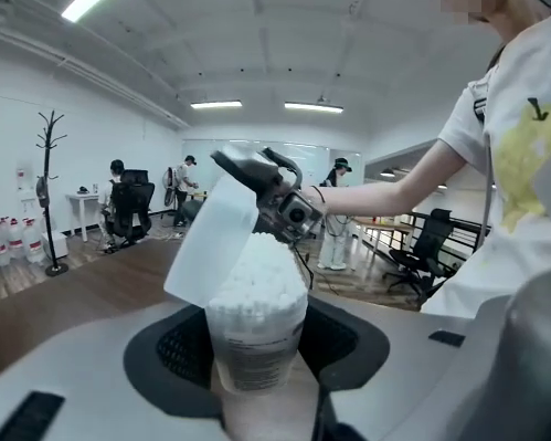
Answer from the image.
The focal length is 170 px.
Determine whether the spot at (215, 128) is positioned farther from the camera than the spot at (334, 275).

yes

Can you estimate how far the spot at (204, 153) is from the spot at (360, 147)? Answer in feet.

14.0 feet

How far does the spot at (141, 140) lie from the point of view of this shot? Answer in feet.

9.1 feet

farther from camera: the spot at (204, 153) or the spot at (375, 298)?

the spot at (204, 153)

